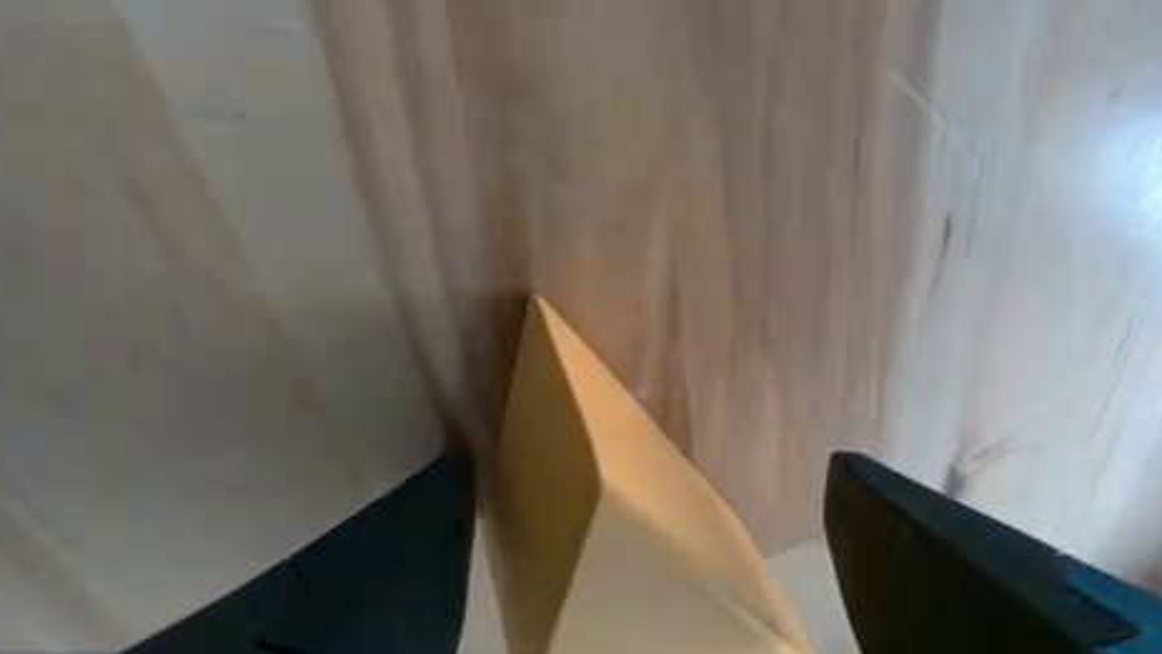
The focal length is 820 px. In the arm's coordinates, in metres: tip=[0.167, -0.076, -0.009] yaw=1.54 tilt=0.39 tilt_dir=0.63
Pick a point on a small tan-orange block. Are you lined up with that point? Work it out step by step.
Small tan-orange block: at (617, 534)
Spot straight below the gripper: (659, 490)
Gap right in the image ~ -0.012 m
Gap up in the image ~ 0.019 m, after correcting for the viewing angle (in raw pixels, the point is below the landing spot)
Image right, in the arm's axes = (cos(yaw), sin(yaw)) = (cos(1.54), sin(1.54)) = (0.031, 1.000)
Image up, in the arm's axes = (-sin(yaw), cos(yaw)) = (-1.000, 0.031)
Move = gap right * image right + gap up * image up = -0.012 * (0.031, 1.000) + 0.019 * (-1.000, 0.031) = (-0.019, -0.011) m
Goal = tip + move = (0.167, -0.076) + (-0.019, -0.011) = (0.148, -0.087) m
Length of the move = sqrt((-0.019)**2 + (-0.011)**2) = 0.022 m
Lined up (within 0.02 m)? 0.022 >= 0.02, so no
